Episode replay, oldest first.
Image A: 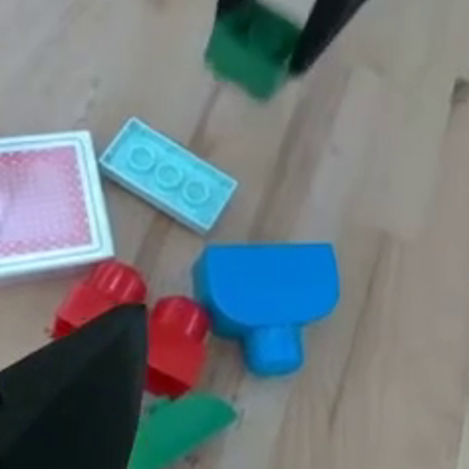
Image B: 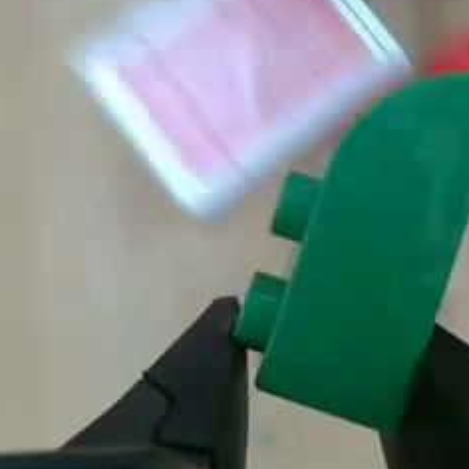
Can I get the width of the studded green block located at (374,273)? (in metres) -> 0.023
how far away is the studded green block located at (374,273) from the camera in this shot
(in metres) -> 0.081
